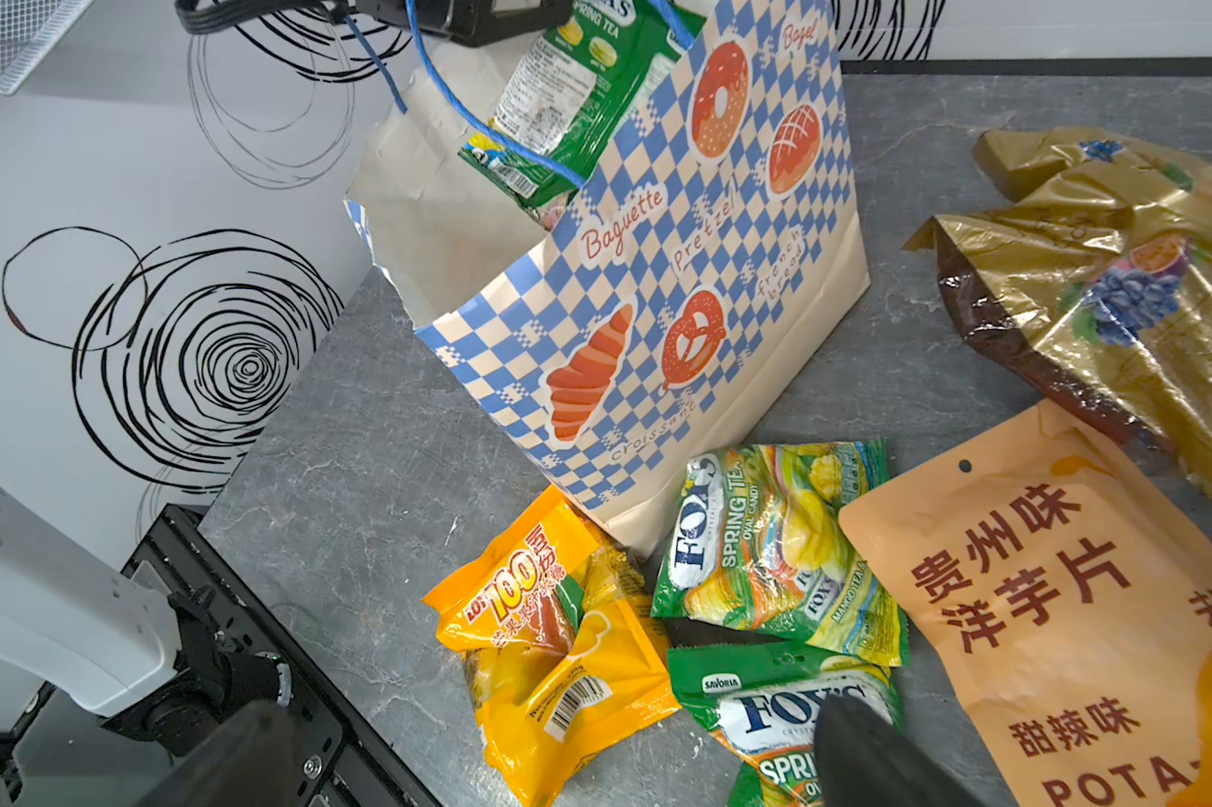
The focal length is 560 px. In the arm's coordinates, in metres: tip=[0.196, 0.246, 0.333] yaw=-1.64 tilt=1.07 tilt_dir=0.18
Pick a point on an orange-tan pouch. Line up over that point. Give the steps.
Orange-tan pouch: at (1120, 654)
Going straight down, the gripper lands at: (743, 753)
Error right in the picture ≈ 0.185 m
Error up in the picture ≈ 0.038 m
Picture right, in the arm's axes = (cos(yaw), sin(yaw)) = (cos(-1.64), sin(-1.64)) = (-0.069, -0.998)
Picture up, in the arm's axes = (-sin(yaw), cos(yaw)) = (0.998, -0.069)
Move = error right × picture right + error up × picture up = 0.185 × (-0.069, -0.998) + 0.038 × (0.998, -0.069) = (0.025, -0.187) m
Goal = tip + move = (0.196, 0.246) + (0.025, -0.187) = (0.221, 0.059) m
Length of the move = √(0.025² + (-0.187)²) = 0.189 m
Lined up already (within 0.02 m)? 0.189 ≥ 0.02, so no
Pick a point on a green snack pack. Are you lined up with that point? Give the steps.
Green snack pack: at (566, 100)
Going straight down, the gripper lands at: (743, 753)
Error right in the picture ≈ -0.024 m
Error up in the picture ≈ 0.313 m
Picture right, in the arm's axes = (cos(yaw), sin(yaw)) = (cos(-1.64), sin(-1.64)) = (-0.069, -0.998)
Picture up, in the arm's axes = (-sin(yaw), cos(yaw)) = (0.998, -0.069)
Move = error right × picture right + error up × picture up = -0.024 × (-0.069, -0.998) + 0.313 × (0.998, -0.069) = (0.314, 0.002) m
Goal = tip + move = (0.196, 0.246) + (0.314, 0.002) = (0.510, 0.248) m
Length of the move = √(0.314² + 0.002²) = 0.314 m
Lined up (within 0.02 m)? 0.314 ≥ 0.02, so no
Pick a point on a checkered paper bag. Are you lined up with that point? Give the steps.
Checkered paper bag: at (678, 300)
Going straight down, the gripper lands at: (743, 753)
Error right in the picture ≈ 0.017 m, ignoring height (the point only appears left of the landing spot because of the viewpoint)
Error up in the picture ≈ 0.189 m
Picture right, in the arm's axes = (cos(yaw), sin(yaw)) = (cos(-1.64), sin(-1.64)) = (-0.069, -0.998)
Picture up, in the arm's axes = (-sin(yaw), cos(yaw)) = (0.998, -0.069)
Move = error right × picture right + error up × picture up = 0.017 × (-0.069, -0.998) + 0.189 × (0.998, -0.069) = (0.187, -0.030) m
Goal = tip + move = (0.196, 0.246) + (0.187, -0.030) = (0.383, 0.216) m
Length of the move = √(0.187² + (-0.030)²) = 0.189 m
Lined up (within 0.02 m)? 0.189 ≥ 0.02, so no
